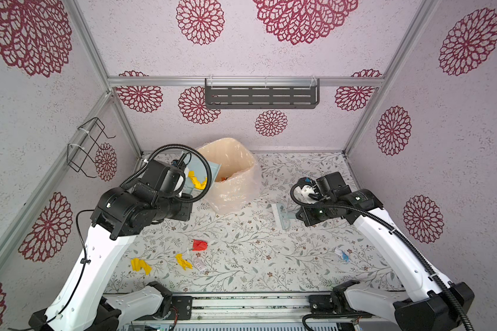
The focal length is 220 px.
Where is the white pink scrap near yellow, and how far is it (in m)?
(199, 263), 0.848 m
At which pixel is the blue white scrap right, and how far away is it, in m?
(340, 252), 0.869 m
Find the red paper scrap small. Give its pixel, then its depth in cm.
(197, 245), 88.9 cm
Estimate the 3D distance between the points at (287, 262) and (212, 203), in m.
0.38
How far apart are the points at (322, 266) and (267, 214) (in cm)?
29.7
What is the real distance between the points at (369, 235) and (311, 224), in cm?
18.3
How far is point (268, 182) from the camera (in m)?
1.11
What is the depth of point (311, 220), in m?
0.67
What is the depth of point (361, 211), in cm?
49.5
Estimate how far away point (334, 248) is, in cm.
89.4
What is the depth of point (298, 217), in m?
0.76
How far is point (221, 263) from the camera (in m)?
0.86
